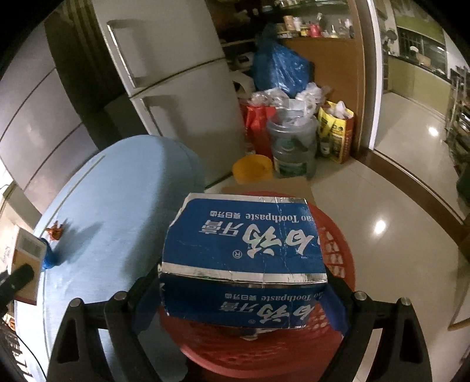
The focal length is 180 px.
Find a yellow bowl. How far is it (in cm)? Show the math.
Pixel: (255, 167)
Edge pixels: (232, 172), (272, 165)
Size in the image = √((272 − 232)² + (172 − 165)²) = 41 px
Actual size ≈ 19.6 cm
Distance from the camera = focal length × actual size ÷ size in the image = 180 × 19.6 ÷ 41 = 86.0 cm
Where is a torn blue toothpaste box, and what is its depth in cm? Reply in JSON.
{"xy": [242, 261], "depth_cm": 8.6}
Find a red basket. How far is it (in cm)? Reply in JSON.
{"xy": [289, 354], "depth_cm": 14.2}
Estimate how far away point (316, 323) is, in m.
0.170
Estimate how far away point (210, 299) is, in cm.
8.4
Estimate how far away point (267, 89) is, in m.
1.025
